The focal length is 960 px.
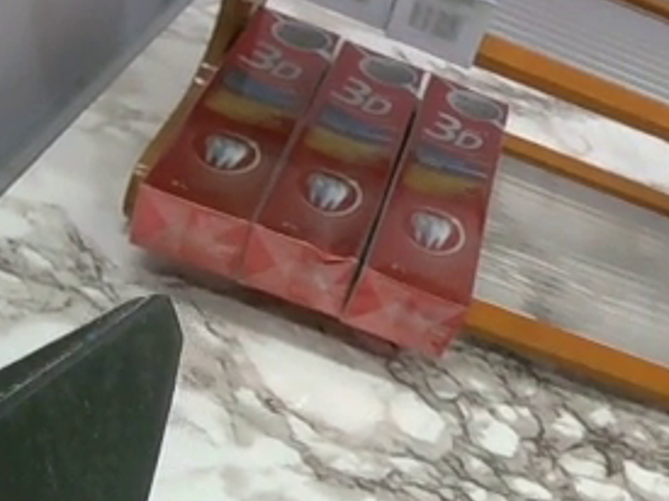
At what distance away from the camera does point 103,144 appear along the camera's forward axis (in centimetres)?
58.0

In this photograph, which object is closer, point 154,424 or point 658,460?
point 154,424

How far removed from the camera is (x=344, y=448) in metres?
0.474

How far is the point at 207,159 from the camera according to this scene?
0.496m

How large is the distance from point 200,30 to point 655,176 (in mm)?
350

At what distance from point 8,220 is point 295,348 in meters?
0.164

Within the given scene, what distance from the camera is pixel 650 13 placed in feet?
1.783

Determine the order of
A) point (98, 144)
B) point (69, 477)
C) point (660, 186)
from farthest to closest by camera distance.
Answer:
point (660, 186) > point (98, 144) > point (69, 477)

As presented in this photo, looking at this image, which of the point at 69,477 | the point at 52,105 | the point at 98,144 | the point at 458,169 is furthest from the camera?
the point at 52,105

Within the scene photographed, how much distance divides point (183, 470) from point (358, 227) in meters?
0.141

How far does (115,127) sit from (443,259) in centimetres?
22.8

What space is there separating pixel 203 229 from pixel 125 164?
11.7 cm

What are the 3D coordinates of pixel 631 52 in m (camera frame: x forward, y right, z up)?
(0.508, 0.164, 0.110)

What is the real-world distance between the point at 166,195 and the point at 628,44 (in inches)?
10.33

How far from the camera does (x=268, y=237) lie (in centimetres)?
47.2

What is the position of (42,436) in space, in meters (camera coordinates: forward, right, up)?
(0.111, -0.032, -0.020)

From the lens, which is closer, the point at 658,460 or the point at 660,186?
the point at 658,460

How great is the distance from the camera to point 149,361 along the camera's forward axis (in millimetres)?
143

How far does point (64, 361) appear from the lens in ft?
0.391

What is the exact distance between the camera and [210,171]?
19.29 inches

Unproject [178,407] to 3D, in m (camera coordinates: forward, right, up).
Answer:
(0.470, -0.072, -0.074)

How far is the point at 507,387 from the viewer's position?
0.523 m

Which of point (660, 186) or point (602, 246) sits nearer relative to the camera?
point (602, 246)
